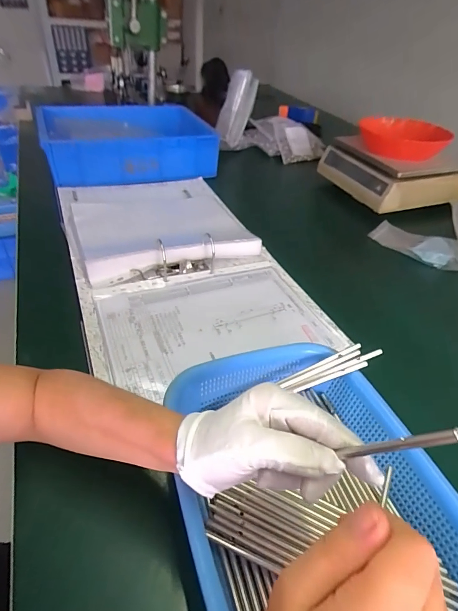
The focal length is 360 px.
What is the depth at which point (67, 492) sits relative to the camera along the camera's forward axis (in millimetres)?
343

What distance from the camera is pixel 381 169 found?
78.0 cm

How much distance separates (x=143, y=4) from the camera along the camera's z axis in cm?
97.5

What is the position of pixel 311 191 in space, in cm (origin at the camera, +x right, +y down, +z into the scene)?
(23.7, -33.0, 103.1)

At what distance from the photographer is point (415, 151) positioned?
31.35 inches

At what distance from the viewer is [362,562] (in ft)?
0.473

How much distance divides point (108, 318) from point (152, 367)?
0.366 feet

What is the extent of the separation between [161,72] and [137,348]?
1.237 metres

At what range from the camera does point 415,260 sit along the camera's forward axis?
0.700m

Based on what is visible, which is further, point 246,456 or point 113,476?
point 113,476

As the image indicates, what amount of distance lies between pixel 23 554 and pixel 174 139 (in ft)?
2.549

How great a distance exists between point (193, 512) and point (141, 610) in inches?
4.73

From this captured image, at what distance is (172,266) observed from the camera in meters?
0.588

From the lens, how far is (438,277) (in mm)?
688

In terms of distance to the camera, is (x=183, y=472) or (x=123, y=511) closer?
(x=183, y=472)

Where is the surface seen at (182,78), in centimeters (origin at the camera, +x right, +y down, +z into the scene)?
(-17.6, -86.7, 136.5)

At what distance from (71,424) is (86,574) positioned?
13.6cm

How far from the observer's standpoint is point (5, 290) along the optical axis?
1487 millimetres

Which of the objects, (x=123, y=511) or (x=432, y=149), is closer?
(x=123, y=511)

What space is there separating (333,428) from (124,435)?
6.36 inches

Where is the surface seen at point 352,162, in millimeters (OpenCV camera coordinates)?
(292, -338, 845)

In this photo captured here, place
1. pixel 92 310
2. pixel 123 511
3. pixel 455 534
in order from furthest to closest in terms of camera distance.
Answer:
pixel 92 310 > pixel 123 511 > pixel 455 534

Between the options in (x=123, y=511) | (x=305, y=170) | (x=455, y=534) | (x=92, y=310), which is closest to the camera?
(x=455, y=534)
